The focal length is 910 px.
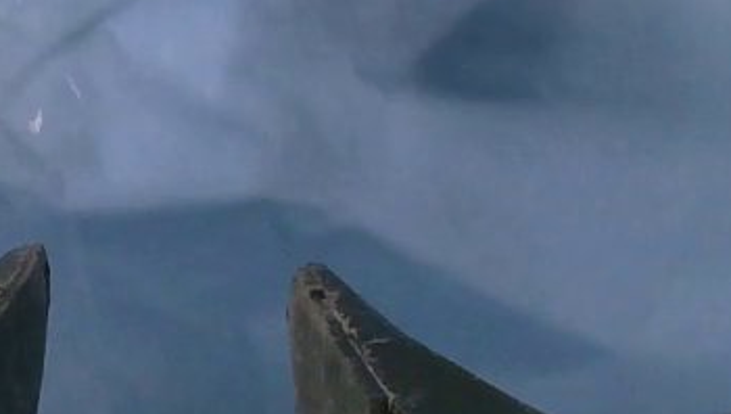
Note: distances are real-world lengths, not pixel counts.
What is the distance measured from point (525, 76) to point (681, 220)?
0.040m

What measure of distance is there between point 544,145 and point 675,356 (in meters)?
0.053

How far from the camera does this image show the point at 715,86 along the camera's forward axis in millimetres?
171

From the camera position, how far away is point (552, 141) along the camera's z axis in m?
0.186

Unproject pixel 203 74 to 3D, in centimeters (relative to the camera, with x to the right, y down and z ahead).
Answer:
(-3.7, -3.1, 20.4)

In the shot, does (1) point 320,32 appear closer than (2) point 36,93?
Yes

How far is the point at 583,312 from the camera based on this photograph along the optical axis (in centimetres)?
20.5

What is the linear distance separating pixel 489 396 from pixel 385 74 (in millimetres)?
109

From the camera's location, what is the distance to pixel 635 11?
16.8cm

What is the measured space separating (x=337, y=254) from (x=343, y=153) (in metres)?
0.028

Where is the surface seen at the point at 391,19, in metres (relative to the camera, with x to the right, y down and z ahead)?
(0.004, -0.037, 0.183)

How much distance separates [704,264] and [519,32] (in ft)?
0.190

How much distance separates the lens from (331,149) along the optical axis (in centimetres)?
20.4

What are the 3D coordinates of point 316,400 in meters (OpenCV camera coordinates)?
(-0.007, 0.024, 0.113)

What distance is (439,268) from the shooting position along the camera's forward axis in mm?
211

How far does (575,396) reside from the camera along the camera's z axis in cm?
20.7

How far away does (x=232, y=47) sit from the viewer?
198mm

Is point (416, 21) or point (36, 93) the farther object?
point (36, 93)

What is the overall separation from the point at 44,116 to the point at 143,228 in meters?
0.040

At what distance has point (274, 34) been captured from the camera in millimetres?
193
